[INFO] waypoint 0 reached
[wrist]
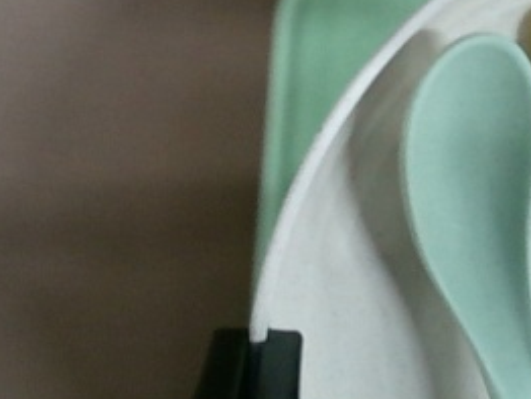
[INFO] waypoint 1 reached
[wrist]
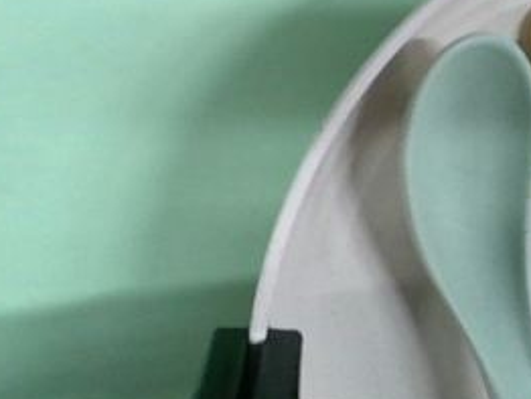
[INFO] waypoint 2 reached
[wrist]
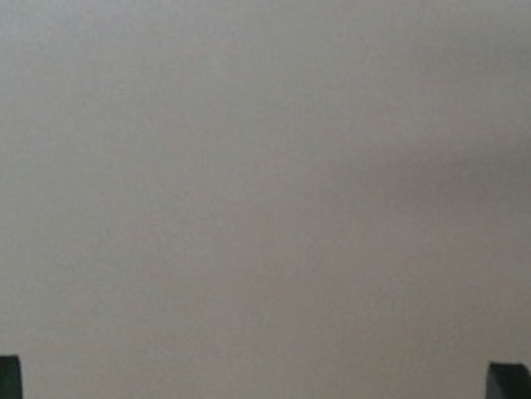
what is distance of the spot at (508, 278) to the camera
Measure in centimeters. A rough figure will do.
60
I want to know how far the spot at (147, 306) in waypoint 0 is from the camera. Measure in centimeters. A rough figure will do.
28
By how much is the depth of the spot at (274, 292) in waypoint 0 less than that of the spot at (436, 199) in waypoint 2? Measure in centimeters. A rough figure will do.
41
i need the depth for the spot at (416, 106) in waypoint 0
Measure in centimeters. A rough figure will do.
17
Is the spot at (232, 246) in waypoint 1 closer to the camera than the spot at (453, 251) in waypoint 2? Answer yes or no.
Yes.
